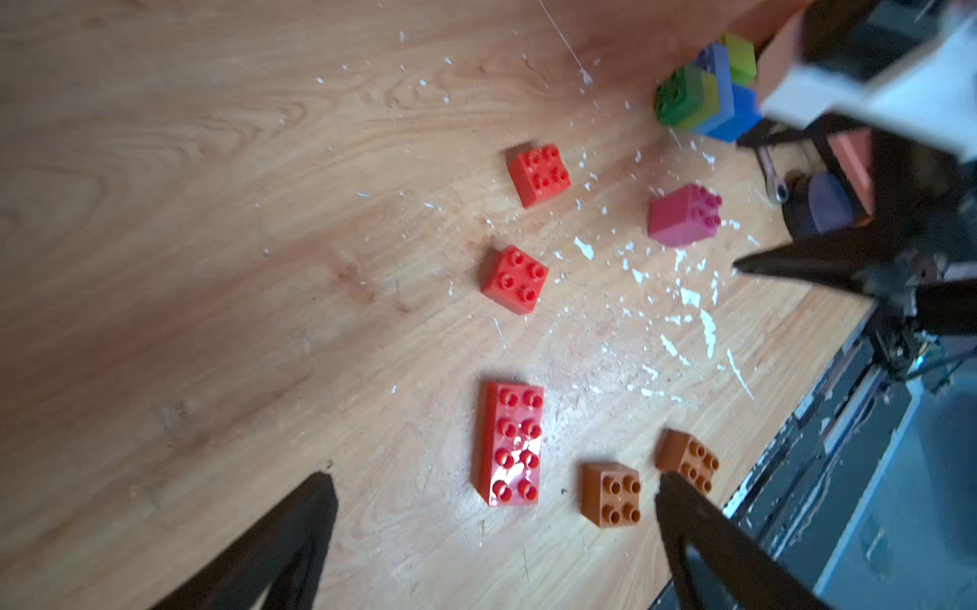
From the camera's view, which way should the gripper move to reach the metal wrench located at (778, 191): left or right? right
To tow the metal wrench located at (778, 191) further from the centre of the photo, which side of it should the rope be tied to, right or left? right
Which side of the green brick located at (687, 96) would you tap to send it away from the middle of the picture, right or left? left
